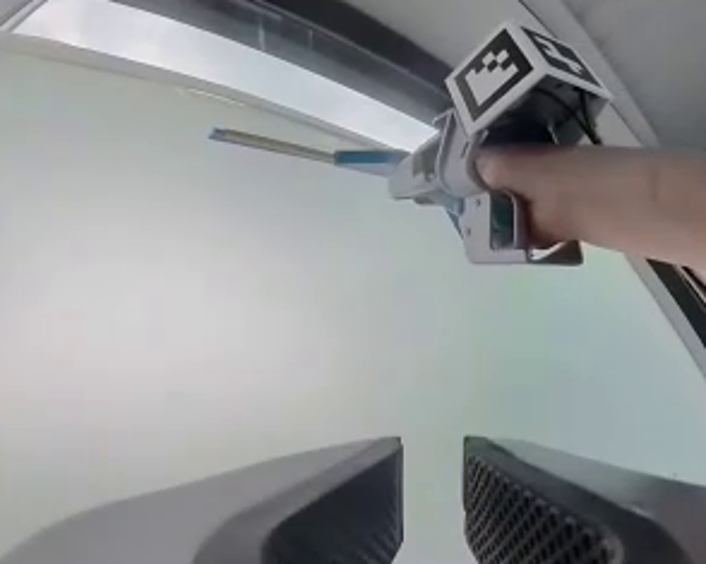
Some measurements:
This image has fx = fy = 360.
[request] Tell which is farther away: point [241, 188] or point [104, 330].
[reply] point [241, 188]
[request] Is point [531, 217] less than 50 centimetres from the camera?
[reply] yes
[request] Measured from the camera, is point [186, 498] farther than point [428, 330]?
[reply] no
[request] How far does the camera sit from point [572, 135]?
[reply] 23.3 centimetres
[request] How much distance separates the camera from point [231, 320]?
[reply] 25.3 centimetres
